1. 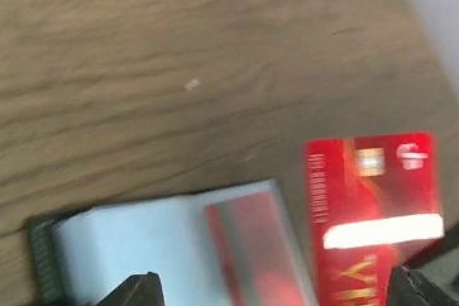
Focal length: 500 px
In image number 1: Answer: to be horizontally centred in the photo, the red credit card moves left.
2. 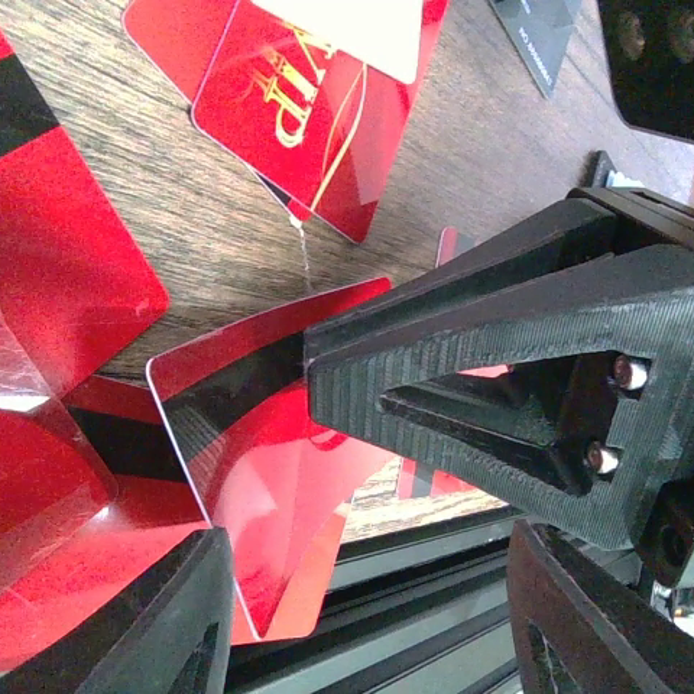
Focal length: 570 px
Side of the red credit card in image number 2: left.
